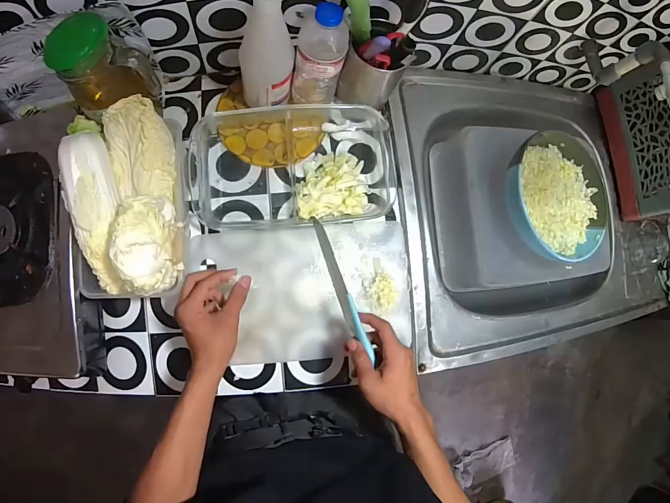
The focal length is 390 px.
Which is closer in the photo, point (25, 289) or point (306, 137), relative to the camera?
point (25, 289)

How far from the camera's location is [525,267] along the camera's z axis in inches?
24.02

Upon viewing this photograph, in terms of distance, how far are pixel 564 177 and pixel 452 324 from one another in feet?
1.03

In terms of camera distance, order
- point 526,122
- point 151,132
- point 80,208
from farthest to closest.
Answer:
point 526,122
point 151,132
point 80,208

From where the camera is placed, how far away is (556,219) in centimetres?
54.2

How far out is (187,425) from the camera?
37.7 centimetres

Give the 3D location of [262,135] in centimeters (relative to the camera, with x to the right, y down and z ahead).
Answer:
(-11.0, -17.8, 56.8)

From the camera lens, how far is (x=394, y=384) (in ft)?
1.40

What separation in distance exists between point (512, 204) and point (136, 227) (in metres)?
0.52

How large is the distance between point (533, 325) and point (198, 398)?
55.9cm

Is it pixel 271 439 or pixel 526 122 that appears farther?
pixel 526 122

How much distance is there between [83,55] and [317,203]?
370 millimetres

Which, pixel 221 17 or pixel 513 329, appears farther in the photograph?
pixel 513 329

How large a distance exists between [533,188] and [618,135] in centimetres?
35.1

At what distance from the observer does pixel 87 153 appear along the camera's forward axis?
0.37m

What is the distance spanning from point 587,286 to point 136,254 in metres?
0.83

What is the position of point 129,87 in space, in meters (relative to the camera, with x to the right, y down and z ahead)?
(-0.257, -0.210, 0.410)

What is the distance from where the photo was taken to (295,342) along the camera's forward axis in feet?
1.83

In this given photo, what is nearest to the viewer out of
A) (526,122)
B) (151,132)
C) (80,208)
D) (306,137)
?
(80,208)

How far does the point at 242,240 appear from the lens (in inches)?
22.11

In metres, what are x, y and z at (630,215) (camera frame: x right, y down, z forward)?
(0.640, -0.073, 0.647)

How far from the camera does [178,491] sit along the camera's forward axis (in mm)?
335

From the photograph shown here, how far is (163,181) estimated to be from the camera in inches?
17.52
